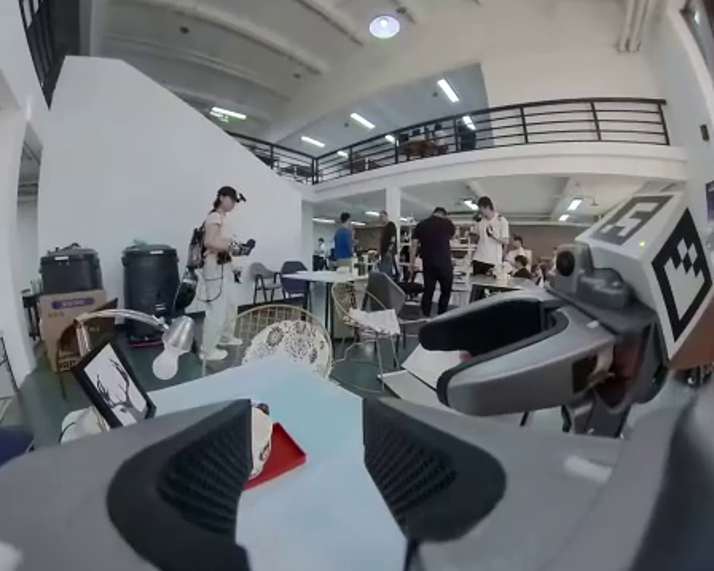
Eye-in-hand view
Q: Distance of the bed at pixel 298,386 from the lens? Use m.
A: No bed in this image
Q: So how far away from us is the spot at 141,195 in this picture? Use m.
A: About 2.01 m
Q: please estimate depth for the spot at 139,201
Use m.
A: About 2.00 m
